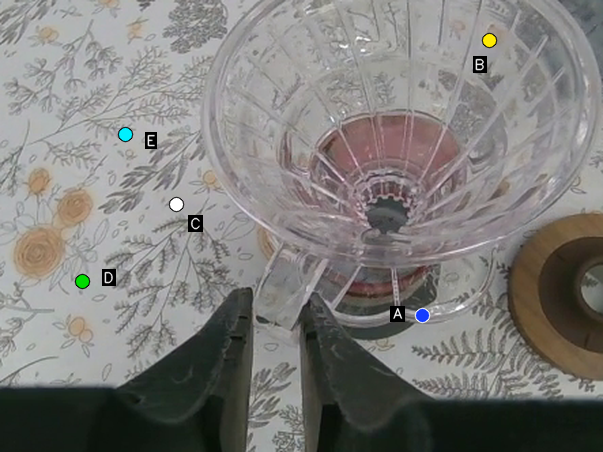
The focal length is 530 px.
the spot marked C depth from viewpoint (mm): 376
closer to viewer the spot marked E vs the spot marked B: spot marked B
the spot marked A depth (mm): 332
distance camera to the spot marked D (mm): 367
